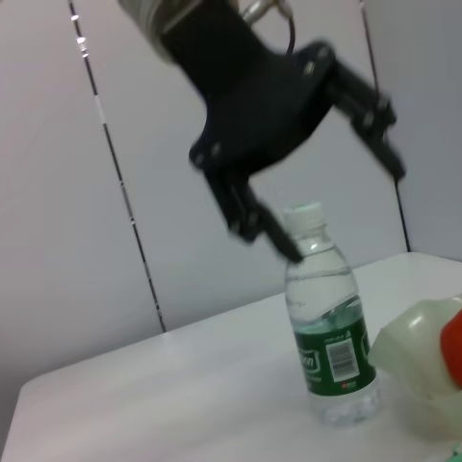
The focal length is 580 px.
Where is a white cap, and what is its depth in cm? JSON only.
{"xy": [302, 218], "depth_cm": 44.9}
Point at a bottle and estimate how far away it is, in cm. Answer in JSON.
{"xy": [323, 303], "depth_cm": 45.2}
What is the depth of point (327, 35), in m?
0.86
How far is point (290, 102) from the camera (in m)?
0.32
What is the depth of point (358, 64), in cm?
87.9
